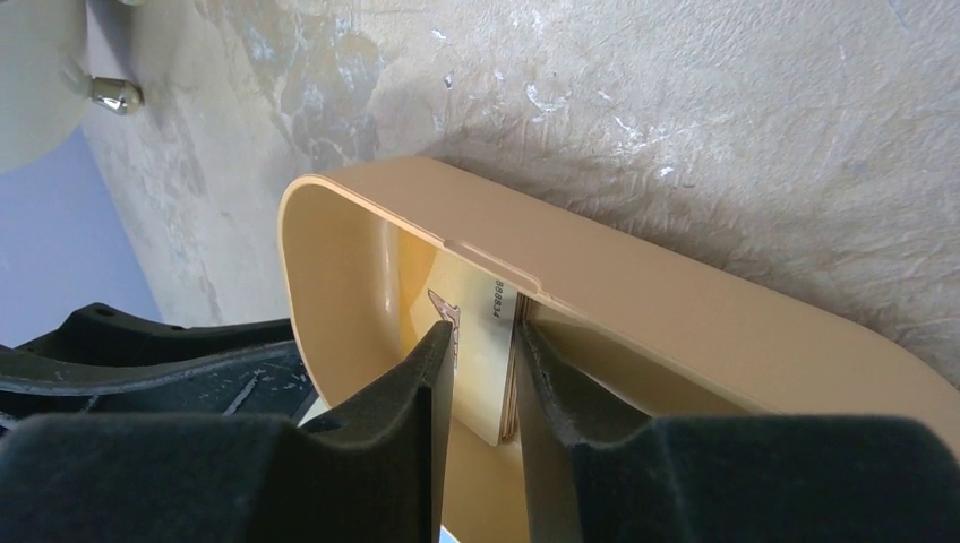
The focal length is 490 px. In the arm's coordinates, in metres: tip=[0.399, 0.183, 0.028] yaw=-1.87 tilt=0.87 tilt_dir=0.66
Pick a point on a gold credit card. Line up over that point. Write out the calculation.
Gold credit card: at (451, 291)
Where the gripper would land: (492, 324)
Offset right in the picture ~ -0.019 m
Offset up in the picture ~ 0.006 m
Picture right, in the arm's axes = (cos(yaw), sin(yaw)) = (cos(-1.87), sin(-1.87)) = (-0.295, -0.956)
Picture up, in the arm's axes = (-sin(yaw), cos(yaw)) = (0.956, -0.295)
Move = offset right * picture right + offset up * picture up = -0.019 * (-0.295, -0.956) + 0.006 * (0.956, -0.295) = (0.011, 0.016) m
Goal = tip + move = (0.399, 0.183) + (0.011, 0.016) = (0.410, 0.199) m
Length of the move = sqrt(0.011**2 + 0.016**2) = 0.019 m
Lined up already (within 0.02 m)? 0.019 < 0.02, so yes
